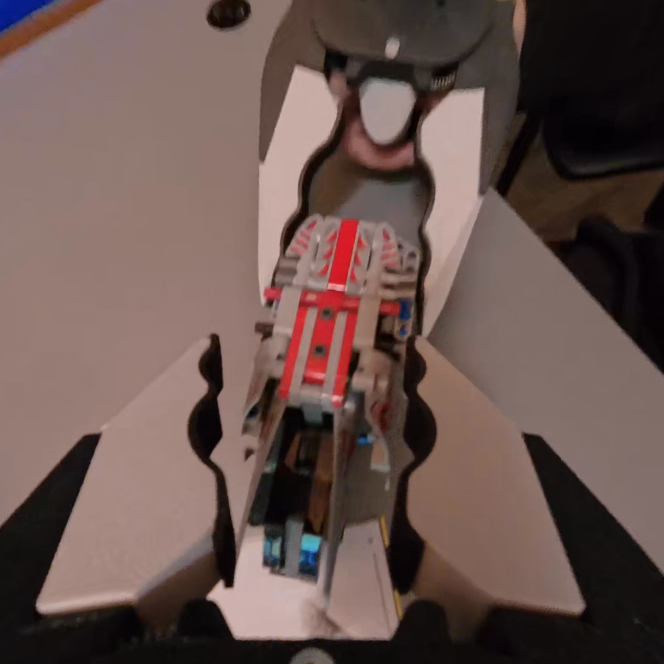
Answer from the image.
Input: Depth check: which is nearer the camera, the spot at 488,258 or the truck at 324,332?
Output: the truck at 324,332
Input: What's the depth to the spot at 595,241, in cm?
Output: 38.2 centimetres
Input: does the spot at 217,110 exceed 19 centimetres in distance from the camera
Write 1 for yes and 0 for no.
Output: 1
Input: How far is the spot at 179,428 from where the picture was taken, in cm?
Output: 9.1 centimetres
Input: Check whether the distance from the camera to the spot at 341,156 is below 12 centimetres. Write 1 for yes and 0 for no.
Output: 0
